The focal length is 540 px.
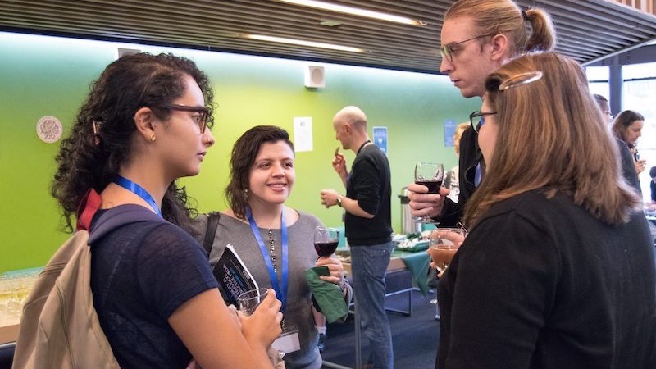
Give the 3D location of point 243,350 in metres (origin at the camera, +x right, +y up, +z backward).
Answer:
(-0.18, -0.35, -1.13)

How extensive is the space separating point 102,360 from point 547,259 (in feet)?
2.85

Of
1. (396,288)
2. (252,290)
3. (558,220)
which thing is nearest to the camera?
(558,220)

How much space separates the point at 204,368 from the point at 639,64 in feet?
28.6

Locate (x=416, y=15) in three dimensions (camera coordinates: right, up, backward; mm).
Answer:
(716, 1356, -4383)

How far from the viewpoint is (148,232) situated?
1096mm

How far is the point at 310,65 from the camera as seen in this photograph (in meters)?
6.23

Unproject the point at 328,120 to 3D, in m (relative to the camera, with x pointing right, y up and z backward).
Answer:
(0.00, 0.78, -6.56)

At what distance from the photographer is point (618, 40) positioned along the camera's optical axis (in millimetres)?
6223

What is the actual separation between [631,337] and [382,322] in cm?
316

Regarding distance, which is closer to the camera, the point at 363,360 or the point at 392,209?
the point at 363,360

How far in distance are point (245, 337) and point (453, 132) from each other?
7.44 metres

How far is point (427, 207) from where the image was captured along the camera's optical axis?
2.04 m

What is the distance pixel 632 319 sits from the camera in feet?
3.66

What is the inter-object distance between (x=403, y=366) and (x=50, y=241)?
3.22 m

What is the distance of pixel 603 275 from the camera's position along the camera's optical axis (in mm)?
1040

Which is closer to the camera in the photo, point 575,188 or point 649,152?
point 575,188

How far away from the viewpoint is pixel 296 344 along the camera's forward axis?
213cm

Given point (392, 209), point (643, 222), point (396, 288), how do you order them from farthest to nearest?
point (392, 209) → point (396, 288) → point (643, 222)

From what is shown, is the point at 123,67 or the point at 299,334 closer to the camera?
the point at 123,67

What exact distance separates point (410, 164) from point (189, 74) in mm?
6362

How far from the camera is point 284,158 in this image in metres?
2.55

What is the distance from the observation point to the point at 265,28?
176 inches
